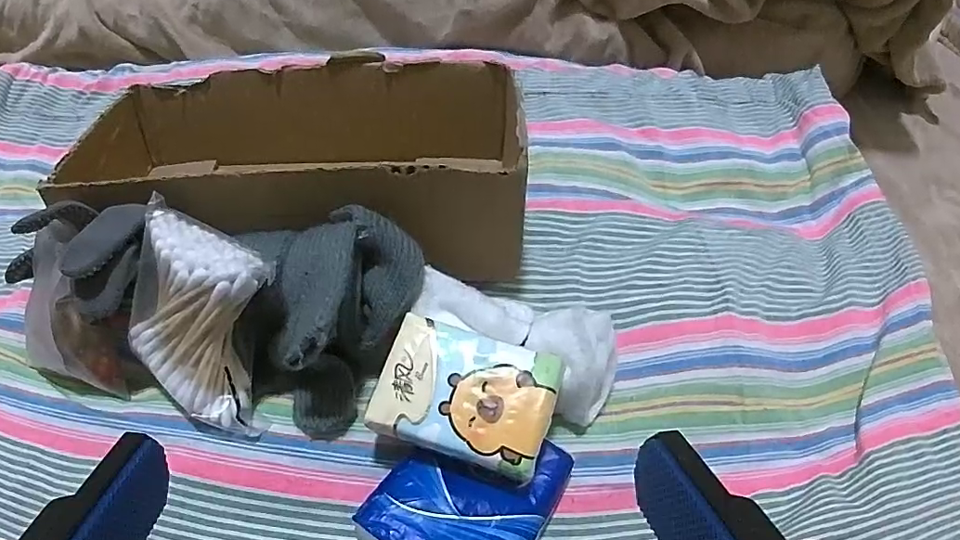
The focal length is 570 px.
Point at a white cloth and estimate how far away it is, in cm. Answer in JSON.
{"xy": [577, 333], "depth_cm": 22.9}
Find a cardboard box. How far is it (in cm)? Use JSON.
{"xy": [427, 145], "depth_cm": 35.4}
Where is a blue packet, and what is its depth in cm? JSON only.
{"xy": [458, 534], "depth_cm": 18.9}
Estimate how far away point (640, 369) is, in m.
0.25
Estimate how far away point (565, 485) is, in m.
0.21
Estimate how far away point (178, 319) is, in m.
0.22
